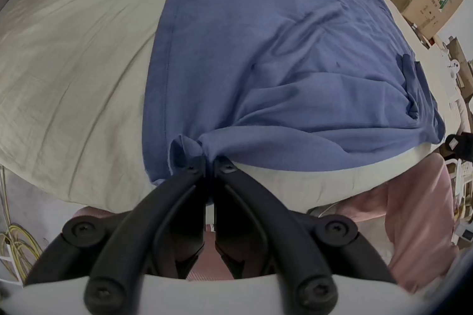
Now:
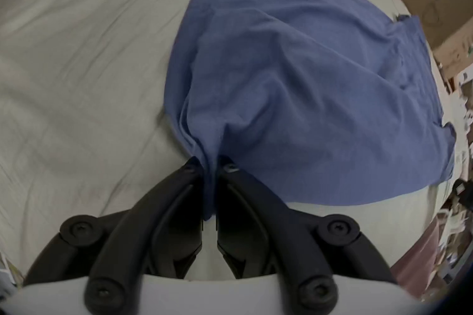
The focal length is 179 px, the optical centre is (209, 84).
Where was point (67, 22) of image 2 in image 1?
[98, 1]
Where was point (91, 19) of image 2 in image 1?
out of view
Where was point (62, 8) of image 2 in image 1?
out of view
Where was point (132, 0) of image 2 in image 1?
out of view
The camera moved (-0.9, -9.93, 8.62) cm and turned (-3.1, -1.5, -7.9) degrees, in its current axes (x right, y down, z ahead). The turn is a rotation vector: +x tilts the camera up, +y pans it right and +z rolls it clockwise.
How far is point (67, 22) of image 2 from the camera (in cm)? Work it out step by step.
Same point in image 1: (98, 1)
Lens distortion: too large to triangulate
Estimated depth ≈ 12.5 cm
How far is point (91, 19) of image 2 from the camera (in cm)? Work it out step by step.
Same point in image 1: out of view, so can't triangulate
Estimated depth ≈ 12.9 cm
